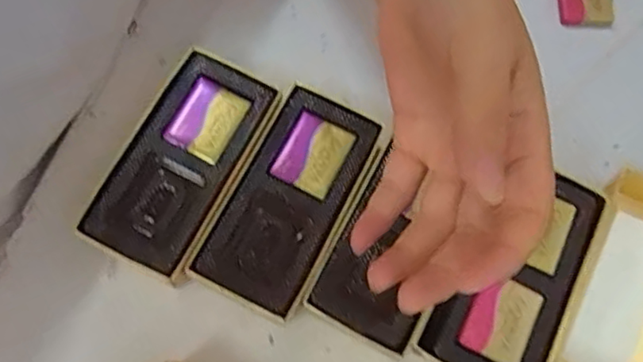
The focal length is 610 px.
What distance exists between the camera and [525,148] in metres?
0.216

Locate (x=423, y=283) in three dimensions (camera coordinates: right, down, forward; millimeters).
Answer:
(36, 37, 218)

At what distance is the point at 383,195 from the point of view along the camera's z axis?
25.6cm

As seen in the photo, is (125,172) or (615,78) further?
(615,78)

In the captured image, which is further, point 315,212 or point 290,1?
point 290,1

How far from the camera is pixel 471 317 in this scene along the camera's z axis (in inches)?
11.42

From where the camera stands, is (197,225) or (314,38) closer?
(197,225)

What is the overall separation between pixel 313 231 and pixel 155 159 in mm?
89

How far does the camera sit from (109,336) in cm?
31.5

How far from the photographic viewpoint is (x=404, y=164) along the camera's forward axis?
0.258 meters

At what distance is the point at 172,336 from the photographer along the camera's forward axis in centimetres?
31.6

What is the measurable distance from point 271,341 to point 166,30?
192 millimetres

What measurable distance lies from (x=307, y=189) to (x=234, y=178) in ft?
0.124

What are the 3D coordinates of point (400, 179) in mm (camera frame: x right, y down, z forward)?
(33, 0, 256)

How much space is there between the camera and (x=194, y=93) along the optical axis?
323 mm

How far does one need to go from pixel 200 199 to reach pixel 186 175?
0.57 inches

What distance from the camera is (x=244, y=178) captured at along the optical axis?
31.4 cm

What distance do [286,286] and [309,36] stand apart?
6.19 inches

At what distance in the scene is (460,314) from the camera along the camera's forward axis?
28.9 cm

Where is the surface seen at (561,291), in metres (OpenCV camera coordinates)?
(0.119, 0.055, 0.303)

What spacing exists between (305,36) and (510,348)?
0.210 metres
